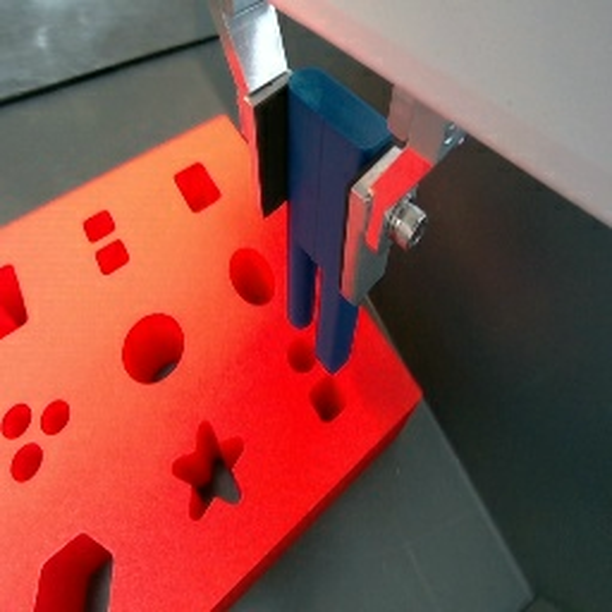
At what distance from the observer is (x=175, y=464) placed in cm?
19.5

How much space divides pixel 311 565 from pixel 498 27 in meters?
0.221

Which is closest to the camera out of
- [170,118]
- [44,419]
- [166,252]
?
[44,419]

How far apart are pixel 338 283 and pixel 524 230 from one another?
0.113 metres

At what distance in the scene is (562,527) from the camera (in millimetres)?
198

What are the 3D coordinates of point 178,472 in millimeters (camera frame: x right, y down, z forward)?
(-64, 66, 197)

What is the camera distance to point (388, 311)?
0.286 m

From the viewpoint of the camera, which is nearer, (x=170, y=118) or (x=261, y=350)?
(x=261, y=350)

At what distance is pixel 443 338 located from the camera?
0.247 metres

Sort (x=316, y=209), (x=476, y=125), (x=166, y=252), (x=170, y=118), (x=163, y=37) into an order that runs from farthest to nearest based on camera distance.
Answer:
(x=163, y=37), (x=170, y=118), (x=166, y=252), (x=316, y=209), (x=476, y=125)

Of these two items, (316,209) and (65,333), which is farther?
(65,333)

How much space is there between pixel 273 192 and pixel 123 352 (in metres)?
0.127

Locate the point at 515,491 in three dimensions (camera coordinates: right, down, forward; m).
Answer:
(0.128, 0.082, 0.219)

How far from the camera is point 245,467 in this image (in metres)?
0.195

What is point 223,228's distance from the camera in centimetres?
25.9

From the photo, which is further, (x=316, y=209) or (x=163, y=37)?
(x=163, y=37)

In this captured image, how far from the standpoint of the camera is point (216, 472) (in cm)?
23.6

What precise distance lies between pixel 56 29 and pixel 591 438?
1.694 ft

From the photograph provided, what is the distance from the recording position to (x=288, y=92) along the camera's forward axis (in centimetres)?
13.1

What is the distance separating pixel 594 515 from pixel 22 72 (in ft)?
1.756

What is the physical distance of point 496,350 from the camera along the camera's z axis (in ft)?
0.711

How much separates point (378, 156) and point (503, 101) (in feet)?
0.174

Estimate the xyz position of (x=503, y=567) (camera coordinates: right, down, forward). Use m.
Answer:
(0.124, 0.120, 0.225)
